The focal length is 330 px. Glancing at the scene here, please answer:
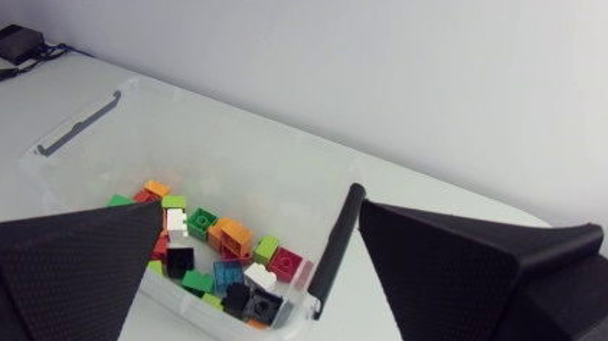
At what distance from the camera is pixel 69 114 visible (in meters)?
0.517

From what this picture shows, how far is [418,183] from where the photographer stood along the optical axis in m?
0.545

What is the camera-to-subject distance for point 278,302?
0.310 m

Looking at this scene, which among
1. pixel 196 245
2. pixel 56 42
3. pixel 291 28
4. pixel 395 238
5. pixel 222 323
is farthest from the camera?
pixel 56 42

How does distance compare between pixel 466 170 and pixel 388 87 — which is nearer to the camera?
pixel 388 87

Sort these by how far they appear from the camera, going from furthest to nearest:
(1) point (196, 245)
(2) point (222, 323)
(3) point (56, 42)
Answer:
1. (3) point (56, 42)
2. (1) point (196, 245)
3. (2) point (222, 323)

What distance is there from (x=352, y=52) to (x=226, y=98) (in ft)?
0.902

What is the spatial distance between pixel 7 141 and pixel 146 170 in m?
0.347

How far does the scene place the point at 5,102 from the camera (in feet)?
1.633

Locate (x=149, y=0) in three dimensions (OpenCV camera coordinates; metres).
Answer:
(-0.303, -0.332, 0.532)

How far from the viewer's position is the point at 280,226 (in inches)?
14.69

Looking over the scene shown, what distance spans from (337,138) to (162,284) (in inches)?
18.38

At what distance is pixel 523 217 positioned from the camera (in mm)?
518

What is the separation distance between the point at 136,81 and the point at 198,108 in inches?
3.42

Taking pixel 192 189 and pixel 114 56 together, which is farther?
pixel 114 56

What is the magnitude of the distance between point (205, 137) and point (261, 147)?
0.067 meters

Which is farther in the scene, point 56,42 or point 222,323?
point 56,42

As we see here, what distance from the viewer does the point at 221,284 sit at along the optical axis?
1.118 ft

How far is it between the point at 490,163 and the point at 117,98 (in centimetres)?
58.6

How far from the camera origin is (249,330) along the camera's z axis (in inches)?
6.79

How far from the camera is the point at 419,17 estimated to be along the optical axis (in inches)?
16.27

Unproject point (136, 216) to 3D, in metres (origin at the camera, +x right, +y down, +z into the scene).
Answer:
(-0.051, 0.016, 0.092)

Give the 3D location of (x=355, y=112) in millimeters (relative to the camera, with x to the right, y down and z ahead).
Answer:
(89, -97, 554)
